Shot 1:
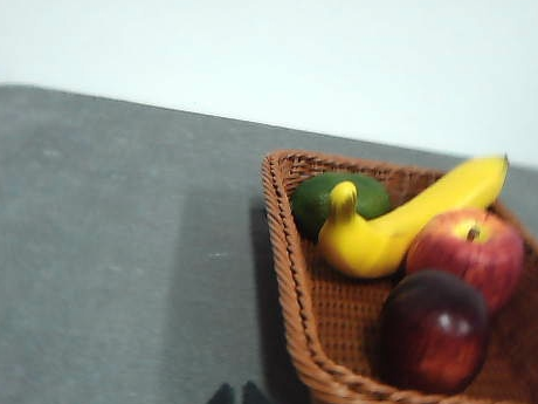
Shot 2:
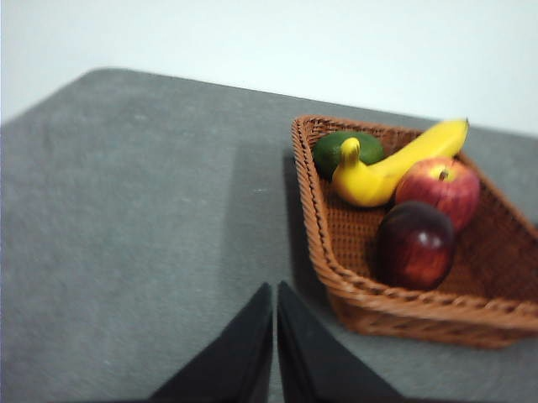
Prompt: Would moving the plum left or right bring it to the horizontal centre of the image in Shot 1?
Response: left

